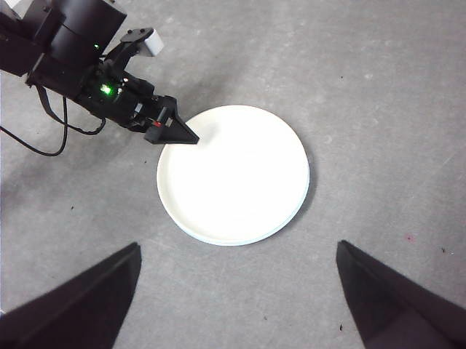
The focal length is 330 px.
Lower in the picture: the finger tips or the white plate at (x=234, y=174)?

the finger tips

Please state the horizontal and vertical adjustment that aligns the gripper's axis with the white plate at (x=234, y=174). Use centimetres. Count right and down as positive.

[-0.7, 9.7]

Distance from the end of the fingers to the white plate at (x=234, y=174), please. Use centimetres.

34.1

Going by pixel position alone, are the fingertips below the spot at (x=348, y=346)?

no

